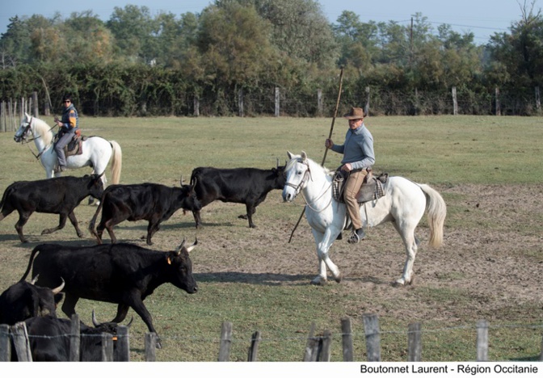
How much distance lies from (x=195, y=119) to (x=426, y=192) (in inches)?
2201

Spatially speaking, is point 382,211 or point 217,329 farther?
point 382,211

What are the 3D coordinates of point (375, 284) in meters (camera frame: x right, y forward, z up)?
(1.44, 21.90, -1.33)

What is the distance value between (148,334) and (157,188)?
16.3m

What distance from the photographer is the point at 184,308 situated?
19.9 meters

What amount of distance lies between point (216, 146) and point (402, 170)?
13.2 m

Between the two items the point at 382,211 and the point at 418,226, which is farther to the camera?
the point at 418,226

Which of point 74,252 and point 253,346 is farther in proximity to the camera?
point 74,252

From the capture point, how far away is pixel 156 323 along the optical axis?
733 inches

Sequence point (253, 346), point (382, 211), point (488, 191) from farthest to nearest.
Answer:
point (488, 191) > point (382, 211) > point (253, 346)

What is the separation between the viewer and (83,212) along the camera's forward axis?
109 ft

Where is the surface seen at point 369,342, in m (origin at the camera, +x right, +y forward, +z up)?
(0.73, 11.76, -1.14)

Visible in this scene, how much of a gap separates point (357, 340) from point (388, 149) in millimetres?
34714

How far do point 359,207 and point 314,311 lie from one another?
10.3ft

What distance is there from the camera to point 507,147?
5213cm

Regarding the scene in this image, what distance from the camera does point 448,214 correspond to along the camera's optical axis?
31.4 m

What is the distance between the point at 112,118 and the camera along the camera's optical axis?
79269 millimetres

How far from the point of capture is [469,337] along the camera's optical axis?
56.8 feet

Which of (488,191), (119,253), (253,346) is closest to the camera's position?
(253,346)

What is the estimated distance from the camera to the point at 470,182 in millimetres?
38566

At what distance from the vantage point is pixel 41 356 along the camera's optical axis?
520 inches

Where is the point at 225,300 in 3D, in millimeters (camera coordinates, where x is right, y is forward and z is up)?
(-596, 20604, -1450)

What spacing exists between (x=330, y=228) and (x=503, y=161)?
24.3 m
